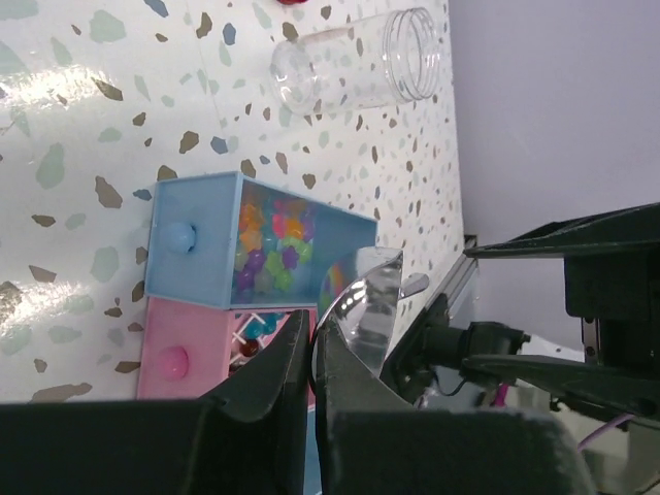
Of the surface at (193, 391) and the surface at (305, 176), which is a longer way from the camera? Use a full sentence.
Between the surface at (193, 391) and the surface at (305, 176), the one lying at greater depth is the surface at (305, 176).
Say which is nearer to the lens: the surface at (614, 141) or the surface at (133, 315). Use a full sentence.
Of the surface at (614, 141) and the surface at (133, 315), the one in front from the camera's view is the surface at (133, 315).
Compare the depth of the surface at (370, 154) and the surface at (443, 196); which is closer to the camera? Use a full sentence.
The surface at (370, 154) and the surface at (443, 196) differ in depth, and the closer of them is the surface at (370, 154).
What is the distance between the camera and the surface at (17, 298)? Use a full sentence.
The z-distance from the camera to the surface at (17, 298) is 19.9 centimetres.
